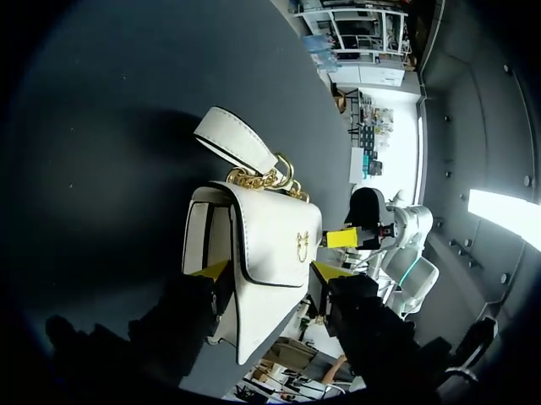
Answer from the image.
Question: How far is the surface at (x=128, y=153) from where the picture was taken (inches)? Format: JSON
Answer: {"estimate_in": 3.1}

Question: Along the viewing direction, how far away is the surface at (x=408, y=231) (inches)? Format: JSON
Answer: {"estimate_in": 11.3}

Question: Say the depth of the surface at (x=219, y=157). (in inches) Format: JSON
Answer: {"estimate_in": 5.9}

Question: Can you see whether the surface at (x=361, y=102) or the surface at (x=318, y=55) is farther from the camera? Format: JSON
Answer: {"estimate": "surface at (x=361, y=102)"}

